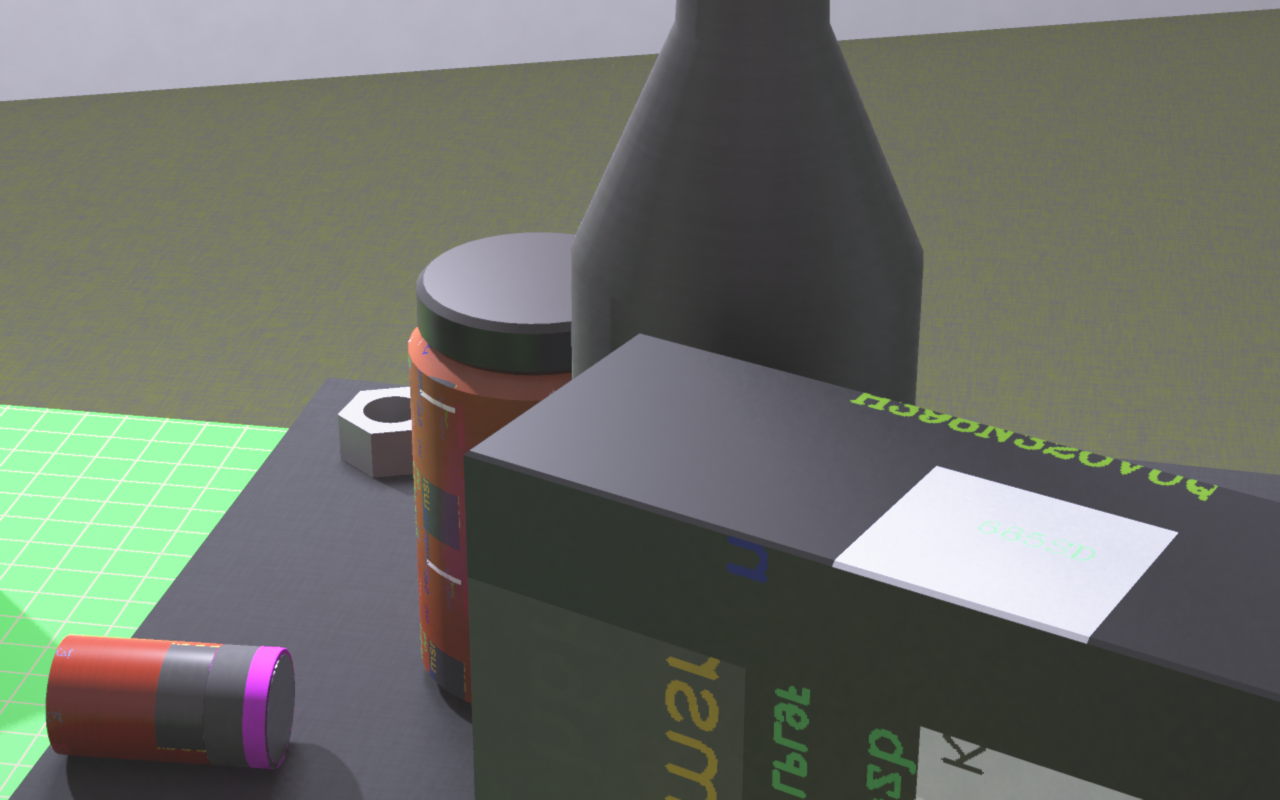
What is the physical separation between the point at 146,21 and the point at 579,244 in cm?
343.4

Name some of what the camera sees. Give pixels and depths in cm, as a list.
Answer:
- nut (378, 432): 82.8 cm

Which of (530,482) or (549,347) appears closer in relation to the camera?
(530,482)

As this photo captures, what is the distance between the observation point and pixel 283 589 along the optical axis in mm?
771

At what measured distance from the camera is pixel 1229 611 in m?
0.39

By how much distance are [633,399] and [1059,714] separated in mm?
105

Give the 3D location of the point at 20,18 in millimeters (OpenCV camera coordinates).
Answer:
(-941, -579, 3792)

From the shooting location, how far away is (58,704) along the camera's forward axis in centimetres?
67.2

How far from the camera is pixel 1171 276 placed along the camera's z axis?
325.7cm

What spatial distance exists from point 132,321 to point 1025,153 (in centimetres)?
133.6

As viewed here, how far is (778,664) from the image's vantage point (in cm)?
41.7

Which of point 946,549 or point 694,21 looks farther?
point 694,21

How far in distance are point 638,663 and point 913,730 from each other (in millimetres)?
53

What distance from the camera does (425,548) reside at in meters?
0.70

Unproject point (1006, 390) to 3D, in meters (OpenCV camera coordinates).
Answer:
(0.434, -0.011, 2.957)

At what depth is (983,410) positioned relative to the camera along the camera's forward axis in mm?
2910

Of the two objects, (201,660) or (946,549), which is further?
(201,660)

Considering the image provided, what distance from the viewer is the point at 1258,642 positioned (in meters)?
0.38
